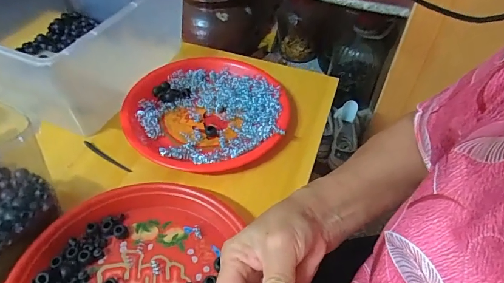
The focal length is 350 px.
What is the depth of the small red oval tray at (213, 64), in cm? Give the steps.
Edges: (120, 114), (290, 114)
Physical size parallel to the image plane ≈ 24.3 cm
Apparent size = 290 − 120 = 170 px
Depth = focal length × physical size / apparent size = 350 × 24.3 / 170 = 50.0 cm
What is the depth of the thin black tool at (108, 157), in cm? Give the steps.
Edges: (83, 141), (129, 172)
Physical size parallel to the image plane ≈ 7.2 cm
Apparent size = √((129 − 83)² + (172 − 141)²) = 55 px
Depth = focal length × physical size / apparent size = 350 × 7.2 / 55 = 45.8 cm
